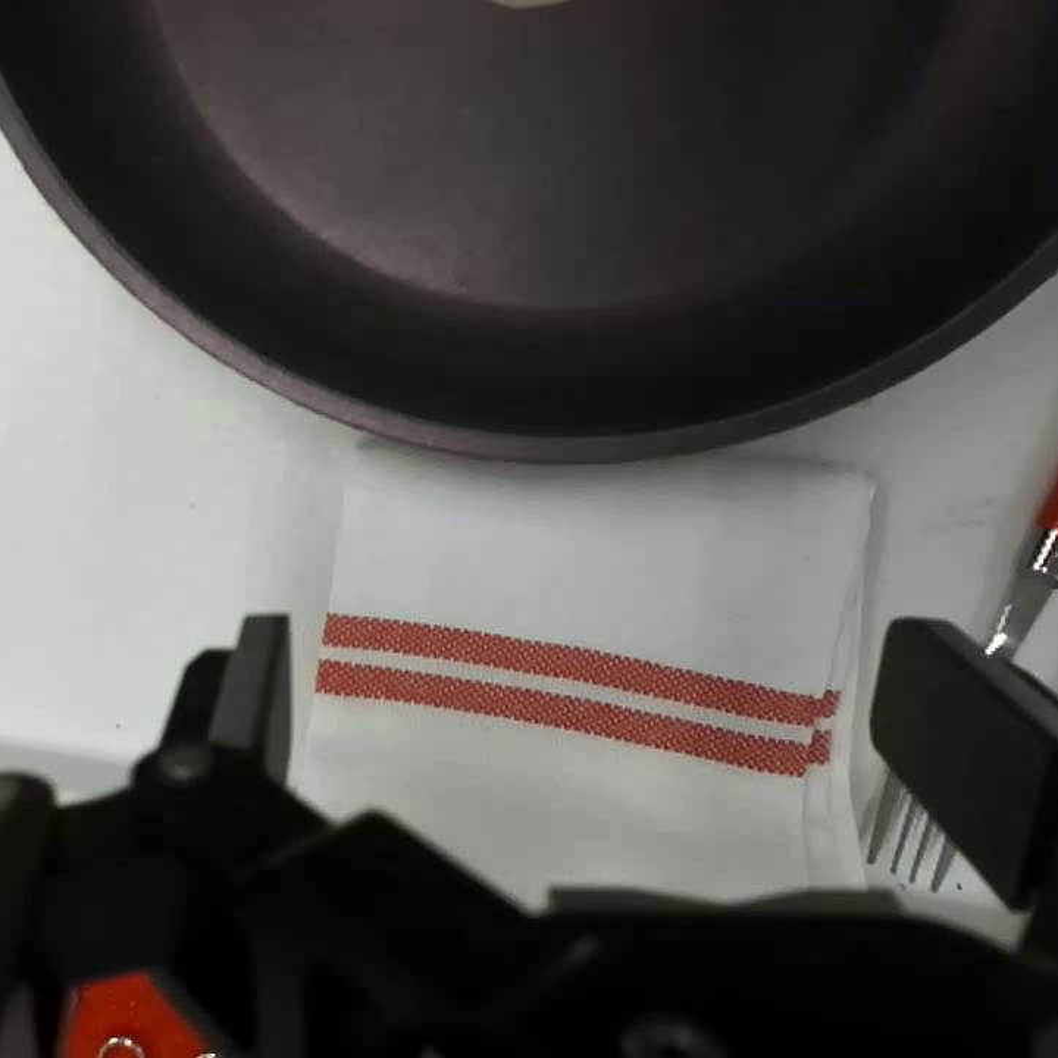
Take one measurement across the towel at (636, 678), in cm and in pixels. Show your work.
Real size ≈ 14.8 cm
Endpoints: (316, 664), (850, 688)
Apparent size = sqrt((850 - 316)^2 + (688 - 664)^2) = 535 px
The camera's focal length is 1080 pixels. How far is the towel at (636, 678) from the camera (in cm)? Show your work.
Distance = focal length * real size / apparent size = 1080 * 14.8 / 535 = 29.9 cm
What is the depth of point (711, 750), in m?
0.30
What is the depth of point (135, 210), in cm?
27.5
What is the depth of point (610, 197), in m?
0.30
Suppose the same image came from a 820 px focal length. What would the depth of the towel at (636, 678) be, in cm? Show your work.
Distance = focal length * real size / apparent size = 820 * 14.8 / 535 = 22.7 cm
